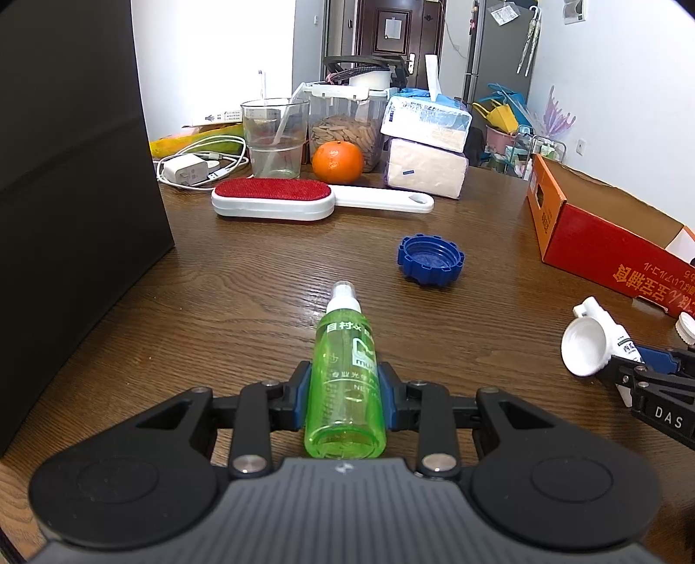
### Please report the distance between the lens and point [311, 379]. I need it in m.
0.129m

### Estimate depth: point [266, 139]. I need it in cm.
35.3cm

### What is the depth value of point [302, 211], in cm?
30.8cm

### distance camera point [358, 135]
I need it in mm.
412mm

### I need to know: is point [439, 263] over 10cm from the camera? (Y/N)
Y

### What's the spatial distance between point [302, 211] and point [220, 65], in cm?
281.1cm

